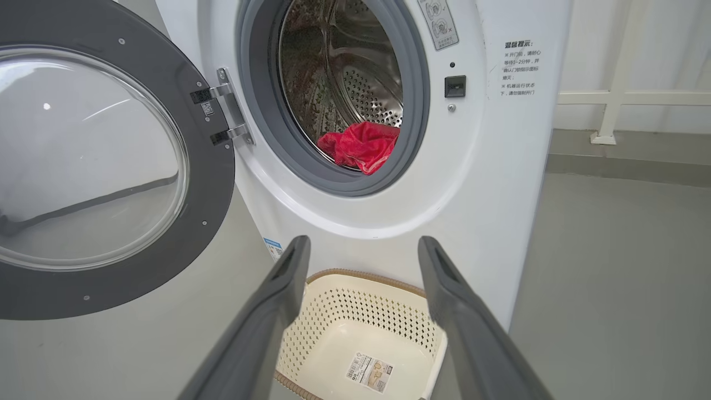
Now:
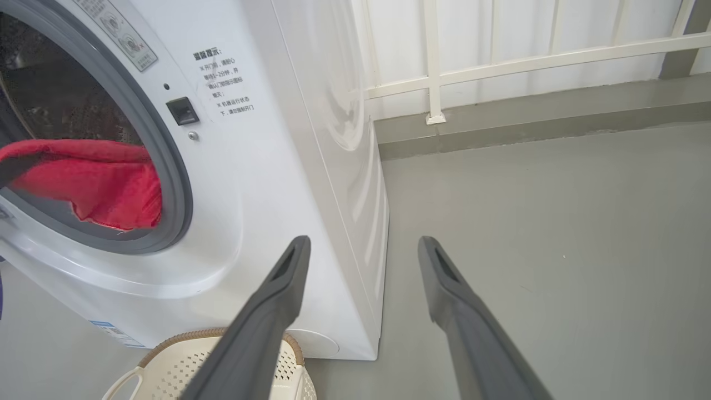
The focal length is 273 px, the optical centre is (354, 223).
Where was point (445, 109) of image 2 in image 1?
[616, 131]
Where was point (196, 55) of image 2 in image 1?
[508, 44]
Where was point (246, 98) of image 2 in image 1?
[533, 84]
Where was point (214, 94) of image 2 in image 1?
[504, 77]
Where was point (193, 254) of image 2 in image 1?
[384, 206]
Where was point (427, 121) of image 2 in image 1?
[593, 139]
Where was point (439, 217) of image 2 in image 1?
[588, 243]
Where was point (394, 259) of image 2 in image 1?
[529, 270]
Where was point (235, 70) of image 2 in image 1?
[536, 60]
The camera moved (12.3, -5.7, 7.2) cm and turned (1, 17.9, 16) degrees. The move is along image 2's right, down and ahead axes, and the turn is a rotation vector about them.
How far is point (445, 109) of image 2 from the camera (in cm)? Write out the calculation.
In image 1: (616, 131)
Lens distortion: too large to triangulate
Depth by eye ~ 118.9 cm
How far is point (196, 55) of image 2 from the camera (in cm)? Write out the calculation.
In image 1: (508, 44)
Lens distortion: small
Corrected for the turn = (508, 44) rotated by (-1, -17.9, -16) degrees = (363, 45)
Parallax in x = 363 - 196 = 167 px
Pixels from centre = 363 - 354 = 9 px
Depth = (focal length * move right - pixels from centre * move ahead) / parallax = (273 * 12.3 - 9 * 7.2) / 167 = (3357.9 - 64.8) / 167 = 3293.1 / 167 = 19.7 cm
